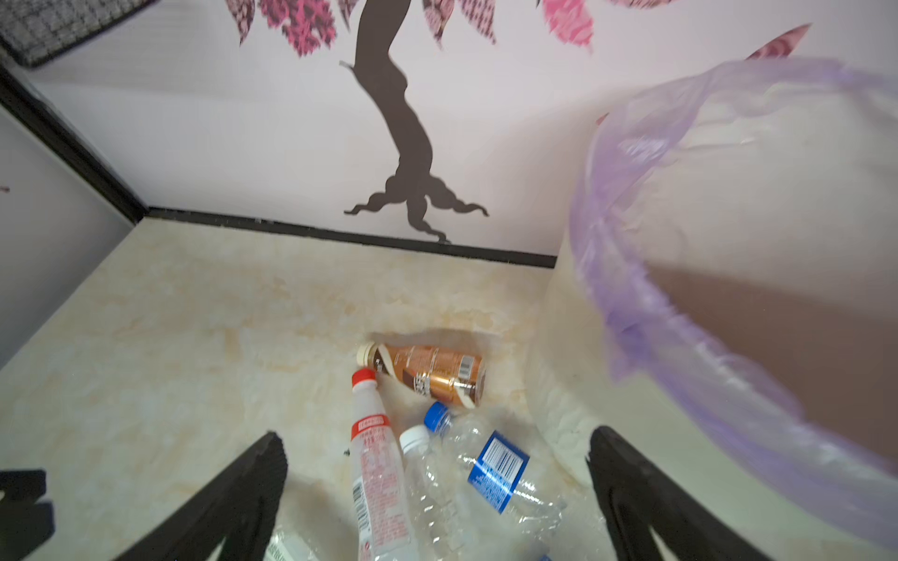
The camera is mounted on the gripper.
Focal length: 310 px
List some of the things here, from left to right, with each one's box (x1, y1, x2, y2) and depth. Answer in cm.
- brown plastic bottle: [357, 342, 486, 409], 35.5 cm
- clear plastic bottle: [399, 425, 477, 561], 33.5 cm
- clear plastic bottle: [425, 403, 567, 543], 29.9 cm

